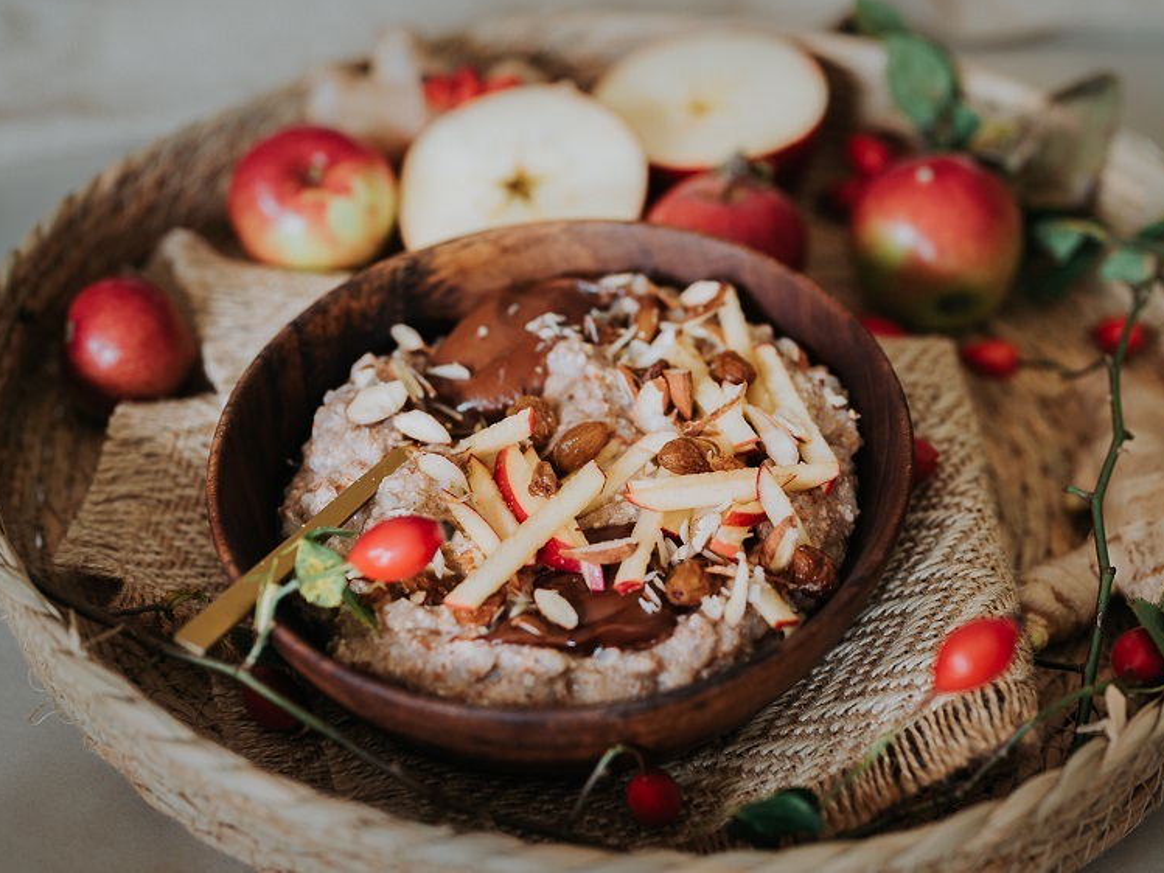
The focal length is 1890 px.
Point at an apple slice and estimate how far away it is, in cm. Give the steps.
Location: (521, 165)
Edges: (403, 184), (639, 146)
Span in pixels = sqrt((639 - 403)^2 + (184 - 146)^2) = 239 px
Physical span ≈ 6.4 cm
Distance = focal length * physical span / span in pixels = 1890 * 6.4 / 239 = 50.6 cm
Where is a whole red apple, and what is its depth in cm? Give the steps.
Location: (937, 241)
Edges: (928, 156), (947, 330)
Span in pixels = sqrt((947 - 928)^2 + (330 - 156)^2) = 175 px
Physical span ≈ 4.6 cm
Distance = focal length * physical span / span in pixels = 1890 * 4.6 / 175 = 49.7 cm
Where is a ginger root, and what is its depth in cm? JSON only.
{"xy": [1138, 521], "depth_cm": 43.5}
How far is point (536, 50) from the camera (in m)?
0.566
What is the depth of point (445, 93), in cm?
53.3
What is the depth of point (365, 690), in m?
0.358
